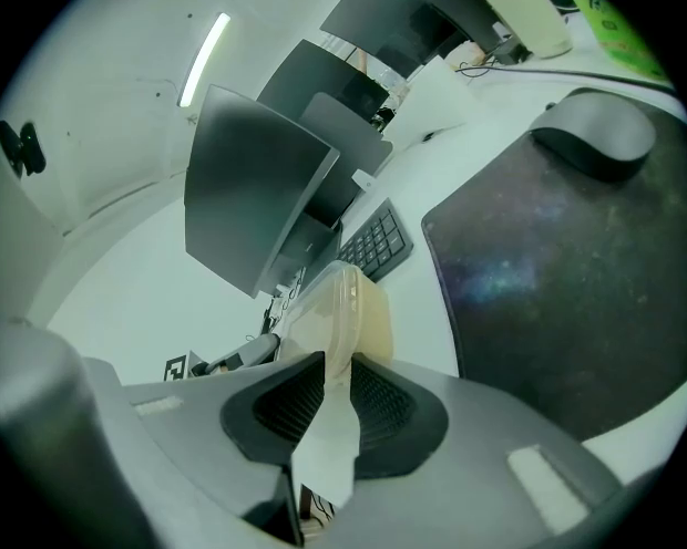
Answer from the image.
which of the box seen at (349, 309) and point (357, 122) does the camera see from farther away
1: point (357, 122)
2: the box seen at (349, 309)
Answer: 1: point (357, 122)
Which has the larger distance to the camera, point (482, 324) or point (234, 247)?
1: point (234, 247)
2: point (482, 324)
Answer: 1: point (234, 247)
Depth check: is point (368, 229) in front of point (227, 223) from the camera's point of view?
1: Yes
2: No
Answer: 1: Yes
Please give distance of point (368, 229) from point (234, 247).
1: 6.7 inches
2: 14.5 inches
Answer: 2: 14.5 inches
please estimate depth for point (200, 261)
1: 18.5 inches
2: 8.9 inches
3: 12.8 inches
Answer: 1: 18.5 inches
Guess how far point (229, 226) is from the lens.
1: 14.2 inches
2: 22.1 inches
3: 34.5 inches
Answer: 1: 14.2 inches
